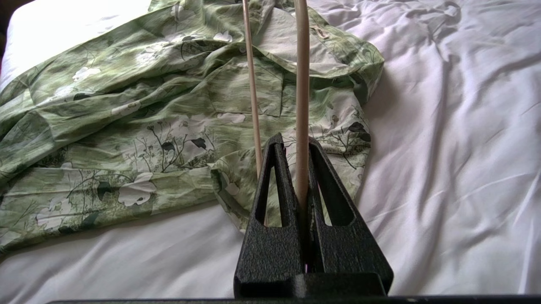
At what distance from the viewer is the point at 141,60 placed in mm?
480

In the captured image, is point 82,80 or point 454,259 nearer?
point 454,259

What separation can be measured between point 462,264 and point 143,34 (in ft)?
1.990

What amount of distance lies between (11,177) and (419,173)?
0.525 metres

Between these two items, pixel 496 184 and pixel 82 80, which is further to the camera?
pixel 82 80

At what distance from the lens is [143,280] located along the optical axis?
0.279 m

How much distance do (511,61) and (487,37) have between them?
0.213 ft

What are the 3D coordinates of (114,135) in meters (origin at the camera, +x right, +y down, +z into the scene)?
(-0.229, -0.025, 0.392)

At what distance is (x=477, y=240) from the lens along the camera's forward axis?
26.6 centimetres

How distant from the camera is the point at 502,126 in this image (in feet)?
1.091

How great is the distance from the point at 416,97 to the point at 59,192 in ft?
1.615

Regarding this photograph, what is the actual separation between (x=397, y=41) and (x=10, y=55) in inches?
29.68

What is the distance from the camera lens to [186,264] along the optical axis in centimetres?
28.5

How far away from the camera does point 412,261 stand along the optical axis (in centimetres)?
26.2

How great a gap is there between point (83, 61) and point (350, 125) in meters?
0.478

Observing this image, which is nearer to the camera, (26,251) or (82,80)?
(26,251)

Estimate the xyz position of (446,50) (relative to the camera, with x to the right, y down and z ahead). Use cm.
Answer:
(27.9, -16.4, 42.9)

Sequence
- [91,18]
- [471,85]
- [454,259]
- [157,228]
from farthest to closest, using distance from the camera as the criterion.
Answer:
[91,18] > [471,85] > [157,228] > [454,259]

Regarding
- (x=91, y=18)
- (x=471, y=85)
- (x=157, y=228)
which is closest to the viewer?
(x=157, y=228)

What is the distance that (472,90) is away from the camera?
1.221 ft

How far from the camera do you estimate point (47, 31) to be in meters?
0.563

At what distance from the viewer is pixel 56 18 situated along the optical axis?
58.6cm

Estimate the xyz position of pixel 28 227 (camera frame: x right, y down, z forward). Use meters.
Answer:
(-0.294, 0.091, 0.323)
